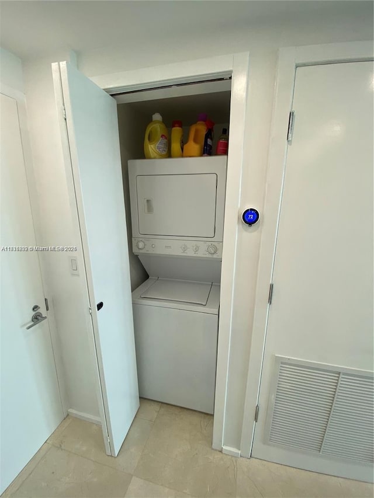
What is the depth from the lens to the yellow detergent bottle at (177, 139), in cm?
153.9
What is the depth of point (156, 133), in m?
1.522
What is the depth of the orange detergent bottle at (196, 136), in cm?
145.8
